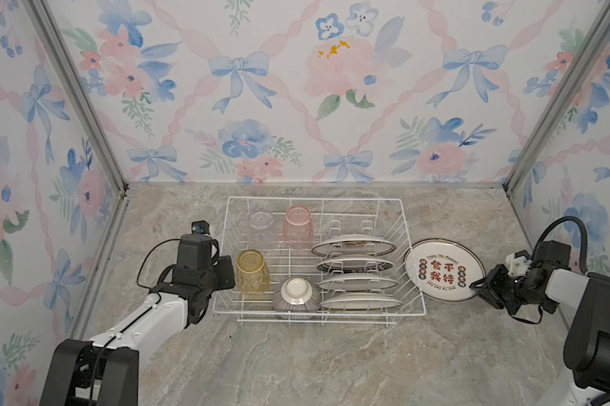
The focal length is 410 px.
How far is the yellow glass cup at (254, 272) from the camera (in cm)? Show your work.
Actual span ≈ 10.3 cm
Edge pixels: (254, 250), (254, 295)
Span in the image = 295 − 250 = 45 px
Distance from the camera = focal length × actual span / span in the image = 410 × 10.3 / 45 = 93.8 cm
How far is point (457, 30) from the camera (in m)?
0.919
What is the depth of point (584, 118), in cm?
96.7
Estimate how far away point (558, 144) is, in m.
1.059
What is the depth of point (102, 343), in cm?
48.3
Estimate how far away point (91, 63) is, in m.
0.964
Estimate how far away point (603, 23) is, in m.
0.865
